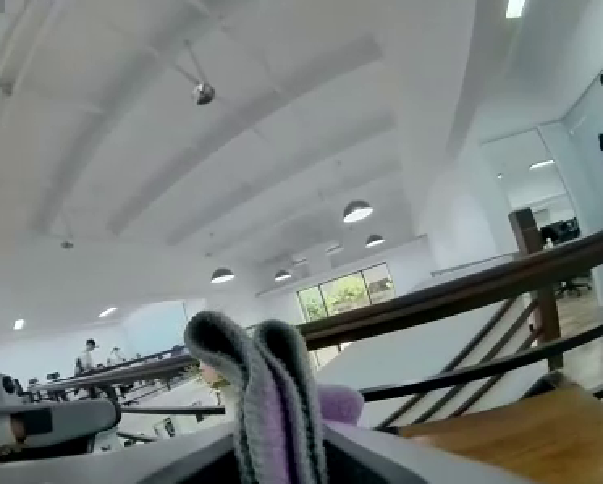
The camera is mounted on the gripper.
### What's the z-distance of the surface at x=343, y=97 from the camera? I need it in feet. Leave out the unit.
12.0

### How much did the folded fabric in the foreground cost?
The photo can't show that.

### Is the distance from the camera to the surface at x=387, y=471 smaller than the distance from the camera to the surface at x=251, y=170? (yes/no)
yes

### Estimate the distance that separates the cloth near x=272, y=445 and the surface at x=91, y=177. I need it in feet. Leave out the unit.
15.7

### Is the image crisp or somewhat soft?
Somewhat soft and grainy.

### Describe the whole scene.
A folded grey and purple cloth stands up in the foreground of a large white indoor space. Behind it is a dark railing, with dome-shaped lamps hanging from a high, curved ceiling. A window with greenery outside is in the background, and people can be seen in the distance on the left.

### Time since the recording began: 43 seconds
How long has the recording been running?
43 seconds

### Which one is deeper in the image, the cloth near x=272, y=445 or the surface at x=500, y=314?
surface at x=500, y=314

